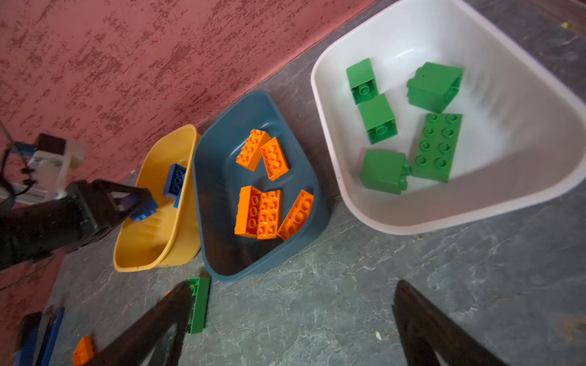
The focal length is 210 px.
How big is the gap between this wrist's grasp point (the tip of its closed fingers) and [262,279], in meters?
0.194

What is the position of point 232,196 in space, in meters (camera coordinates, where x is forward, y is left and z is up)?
(0.349, 0.097, -0.030)

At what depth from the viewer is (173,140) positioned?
0.430 m

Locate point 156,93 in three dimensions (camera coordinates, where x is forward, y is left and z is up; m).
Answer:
(0.460, 0.297, 0.175)

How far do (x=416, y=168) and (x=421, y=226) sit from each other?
7.9cm

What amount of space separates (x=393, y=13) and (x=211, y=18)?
300 mm

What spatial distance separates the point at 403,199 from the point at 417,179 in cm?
2.6

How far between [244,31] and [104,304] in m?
0.586

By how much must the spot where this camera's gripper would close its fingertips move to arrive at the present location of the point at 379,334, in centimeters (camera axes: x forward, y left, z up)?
(9.6, -8.4, -8.5)

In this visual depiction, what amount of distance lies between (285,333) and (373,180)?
0.186 m

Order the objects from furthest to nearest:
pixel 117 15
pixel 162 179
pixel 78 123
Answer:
1. pixel 78 123
2. pixel 162 179
3. pixel 117 15

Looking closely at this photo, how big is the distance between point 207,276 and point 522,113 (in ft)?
1.318

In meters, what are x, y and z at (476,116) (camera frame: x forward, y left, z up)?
(0.214, -0.195, 0.059)

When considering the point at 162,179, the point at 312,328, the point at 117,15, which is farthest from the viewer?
the point at 162,179

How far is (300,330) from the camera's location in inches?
8.85

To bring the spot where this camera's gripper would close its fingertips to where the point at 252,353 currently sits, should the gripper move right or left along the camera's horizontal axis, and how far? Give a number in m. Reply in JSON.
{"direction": "left", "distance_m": 0.042}

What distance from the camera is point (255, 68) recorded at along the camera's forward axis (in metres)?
0.454

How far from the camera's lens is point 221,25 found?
37.7 cm

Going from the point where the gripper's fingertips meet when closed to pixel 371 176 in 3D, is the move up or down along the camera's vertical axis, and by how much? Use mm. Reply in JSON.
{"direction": "up", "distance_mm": 52}

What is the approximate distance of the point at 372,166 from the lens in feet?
0.713

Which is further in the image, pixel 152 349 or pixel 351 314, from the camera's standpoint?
pixel 351 314

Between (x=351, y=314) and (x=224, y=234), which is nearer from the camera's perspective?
(x=351, y=314)

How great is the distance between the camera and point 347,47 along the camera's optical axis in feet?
0.906

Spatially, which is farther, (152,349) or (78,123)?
(78,123)

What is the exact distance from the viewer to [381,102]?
240 millimetres

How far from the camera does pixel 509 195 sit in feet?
0.581

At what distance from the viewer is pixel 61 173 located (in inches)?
10.84
